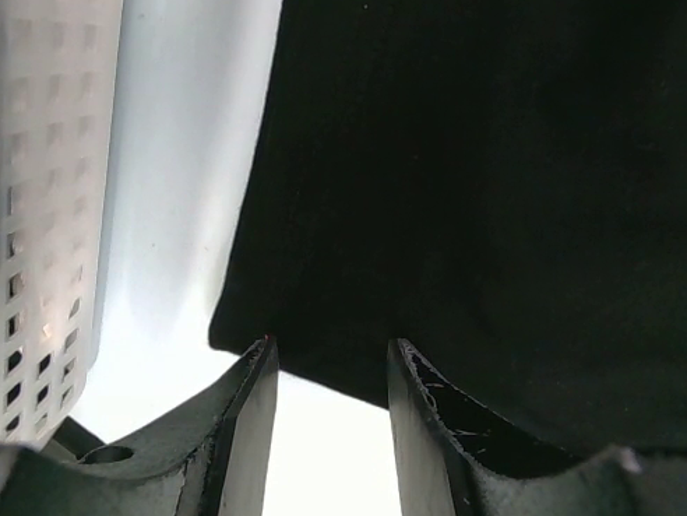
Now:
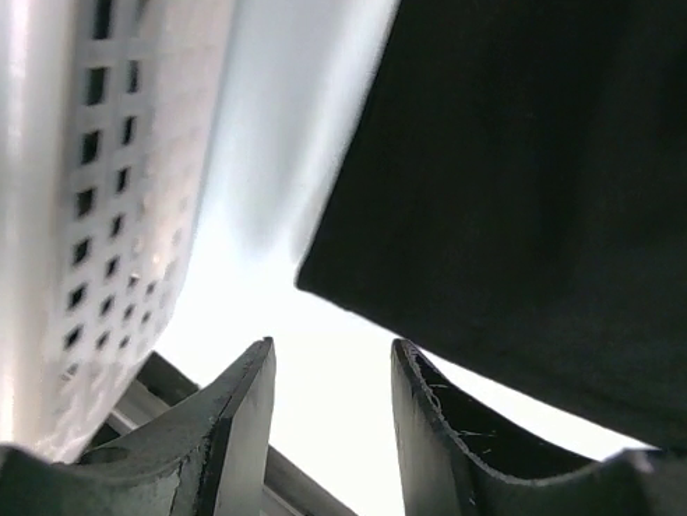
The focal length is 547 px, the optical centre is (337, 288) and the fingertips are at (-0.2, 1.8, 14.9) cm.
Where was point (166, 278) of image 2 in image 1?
[66, 351]
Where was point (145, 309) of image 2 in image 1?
[40, 386]
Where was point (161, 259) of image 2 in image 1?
[54, 333]
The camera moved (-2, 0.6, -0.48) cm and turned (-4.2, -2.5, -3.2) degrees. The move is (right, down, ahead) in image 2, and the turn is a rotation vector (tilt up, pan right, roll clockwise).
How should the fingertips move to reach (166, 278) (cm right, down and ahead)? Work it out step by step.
Match in image 1: (66, 351)
Lens distortion: small
With the camera's turn undone = (66, 351) rotated by (4.2, 2.5, 3.2) degrees = (94, 296)
Shift in x = 94 - 166 = -72 px
Pixels from centre = 94 - 337 = -243 px
Depth = (focal length · move right - pixels from centre · move ahead) / shift = (547 · (-2) - (-243) · (-0.48)) / (-72) = (-1094 - 116.64) / (-72) = -1210.64 / (-72) = 16.8 cm
Right of the camera = (x - centre x) · depth / focal length = (166 - 337) · 16.8 / 547 = -5.3 cm
Down from the camera = (y - centre y) · depth / focal length = (278 - 288) · 16.8 / 547 = -0.3 cm
From the fingertips = (right, down, depth) - fingertips = (-5.3, -0.3, 16.8) - (-0.2, 1.8, 14.9) = (-5.1, -2.1, 1.9) cm
Between the fingers? no
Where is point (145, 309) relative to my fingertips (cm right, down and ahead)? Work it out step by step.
Match in image 1: (40, 386)
Lens distortion: small
With the camera's turn undone = (40, 386) rotated by (4.2, 2.5, 3.2) degrees = (69, 328)
Shift in x = 69 - 145 = -76 px
Pixels from centre = 69 - 337 = -268 px
Depth = (focal length · move right - pixels from centre · move ahead) / shift = (547 · (-2) - (-268) · (-0.48)) / (-76) = (-1094 - 128.64) / (-76) = -1222.64 / (-76) = 16.1 cm
Right of the camera = (x - centre x) · depth / focal length = (145 - 337) · 16.1 / 547 = -5.7 cm
Down from the camera = (y - centre y) · depth / focal length = (309 - 288) · 16.1 / 547 = 0.6 cm
From the fingertips = (right, down, depth) - fingertips = (-5.7, 0.6, 16.1) - (-0.2, 1.8, 14.9) = (-5.5, -1.2, 1.2) cm
Between the fingers? no
